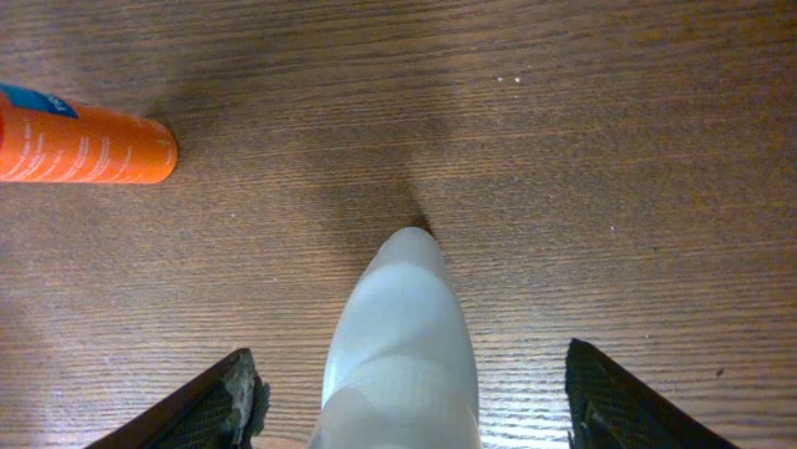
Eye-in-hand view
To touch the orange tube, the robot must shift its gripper 99 millimetres to the left, 43 millimetres up and 48 millimetres forward.
